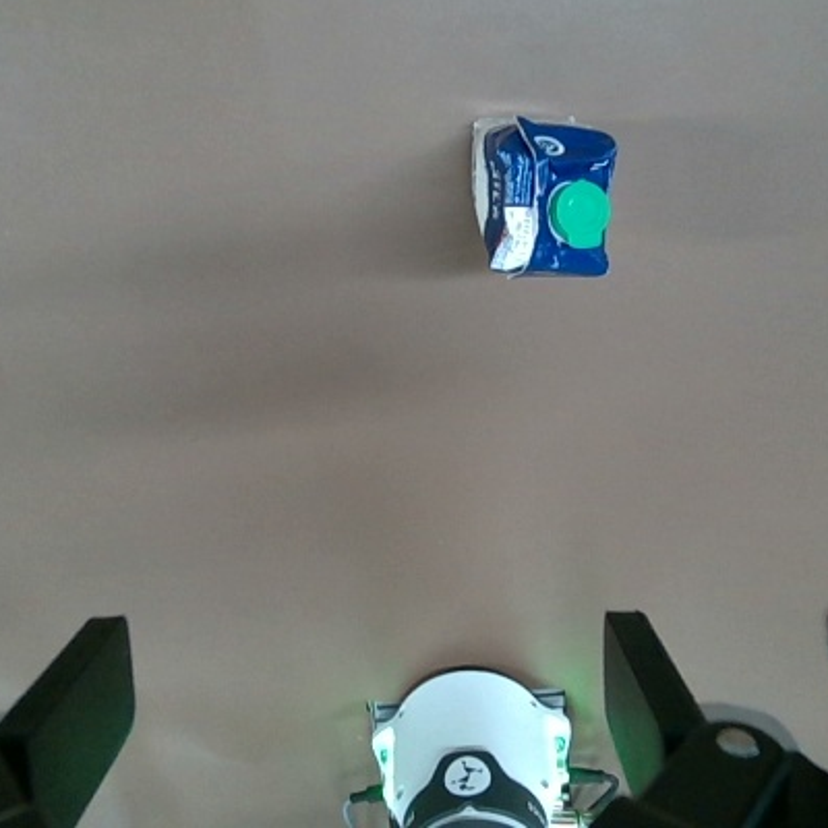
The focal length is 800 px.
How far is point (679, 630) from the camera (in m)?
0.729
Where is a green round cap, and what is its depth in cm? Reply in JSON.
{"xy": [578, 205], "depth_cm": 41.8}
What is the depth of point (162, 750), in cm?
78.7
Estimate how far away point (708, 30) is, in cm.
57.4
